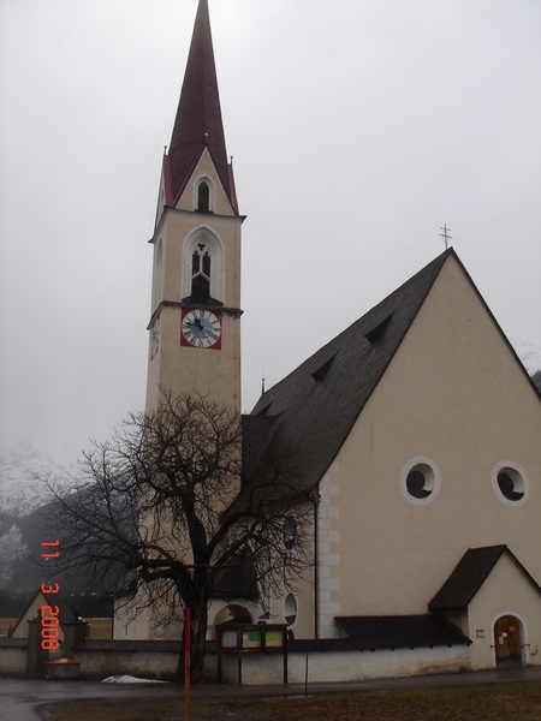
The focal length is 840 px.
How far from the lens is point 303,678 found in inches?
832

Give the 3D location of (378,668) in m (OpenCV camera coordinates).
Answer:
(2.83, 8.10, 21.94)

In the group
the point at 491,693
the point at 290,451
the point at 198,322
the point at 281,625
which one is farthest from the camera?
the point at 198,322

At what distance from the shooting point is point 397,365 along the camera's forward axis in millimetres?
26984

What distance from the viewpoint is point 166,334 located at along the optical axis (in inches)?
1435

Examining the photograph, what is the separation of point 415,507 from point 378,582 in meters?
2.65

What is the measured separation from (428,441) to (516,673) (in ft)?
24.6

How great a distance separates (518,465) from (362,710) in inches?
563

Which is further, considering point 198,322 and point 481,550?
point 198,322

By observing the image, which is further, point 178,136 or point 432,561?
point 178,136

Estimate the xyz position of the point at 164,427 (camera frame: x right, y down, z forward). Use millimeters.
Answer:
(-3401, 2133, 26703)

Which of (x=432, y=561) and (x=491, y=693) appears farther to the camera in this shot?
(x=432, y=561)

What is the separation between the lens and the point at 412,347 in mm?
27281

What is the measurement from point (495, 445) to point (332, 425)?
540 centimetres

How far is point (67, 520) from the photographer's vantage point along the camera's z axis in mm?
23625

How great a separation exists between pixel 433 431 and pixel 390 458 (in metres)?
1.81

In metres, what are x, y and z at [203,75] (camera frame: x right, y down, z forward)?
(-3.44, -14.73, 43.09)

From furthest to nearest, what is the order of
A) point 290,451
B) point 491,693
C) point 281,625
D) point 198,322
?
point 198,322 > point 290,451 > point 281,625 > point 491,693

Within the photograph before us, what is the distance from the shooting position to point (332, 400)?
101ft

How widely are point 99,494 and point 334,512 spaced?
7.13 m

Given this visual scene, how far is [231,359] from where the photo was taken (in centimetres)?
3678

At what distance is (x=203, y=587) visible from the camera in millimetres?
22125

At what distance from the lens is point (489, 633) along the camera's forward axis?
77.6ft
